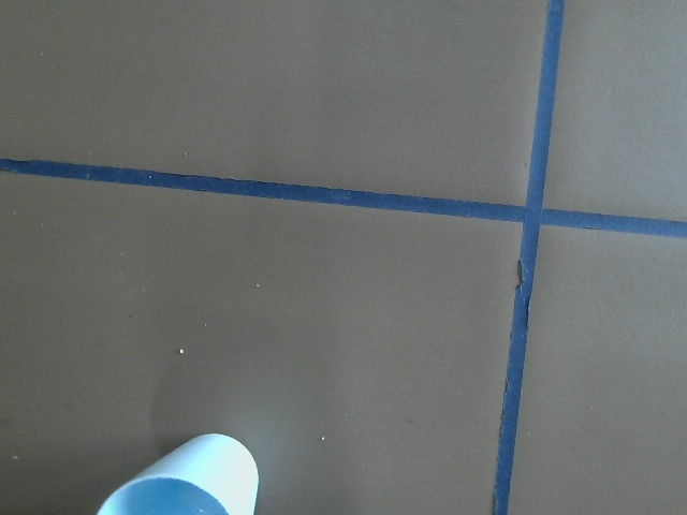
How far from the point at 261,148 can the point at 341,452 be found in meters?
0.202

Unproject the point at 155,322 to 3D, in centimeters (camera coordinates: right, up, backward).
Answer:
(-12.3, -4.3, -32.2)

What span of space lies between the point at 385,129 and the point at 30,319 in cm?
26.2

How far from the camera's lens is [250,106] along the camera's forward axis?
31.6 centimetres

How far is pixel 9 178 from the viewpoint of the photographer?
12.73 inches

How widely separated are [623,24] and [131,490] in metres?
0.393

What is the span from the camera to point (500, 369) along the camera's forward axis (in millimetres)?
314

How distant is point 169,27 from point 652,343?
36.6cm

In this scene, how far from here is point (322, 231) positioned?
31.6 centimetres

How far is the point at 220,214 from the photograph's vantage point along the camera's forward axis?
31.9cm

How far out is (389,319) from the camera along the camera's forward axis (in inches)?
12.45

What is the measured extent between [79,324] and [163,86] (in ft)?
0.538

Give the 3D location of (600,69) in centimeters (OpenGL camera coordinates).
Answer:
(15.9, 11.6, -30.7)

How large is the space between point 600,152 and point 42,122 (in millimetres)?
356

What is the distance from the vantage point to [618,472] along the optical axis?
1.029 ft

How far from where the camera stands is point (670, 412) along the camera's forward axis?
1.022 feet

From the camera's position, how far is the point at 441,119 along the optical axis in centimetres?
31.1

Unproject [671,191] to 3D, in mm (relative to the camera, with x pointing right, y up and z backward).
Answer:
(203, 40, -308)
